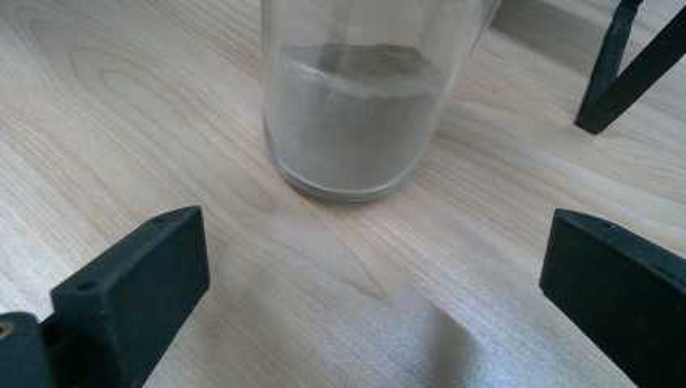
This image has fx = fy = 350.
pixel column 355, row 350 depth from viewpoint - 12 cm
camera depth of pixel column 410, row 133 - 13 cm
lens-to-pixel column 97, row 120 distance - 16 cm
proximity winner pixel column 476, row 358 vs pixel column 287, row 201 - Pixel column 476, row 358
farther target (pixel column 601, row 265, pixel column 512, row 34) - Pixel column 512, row 34
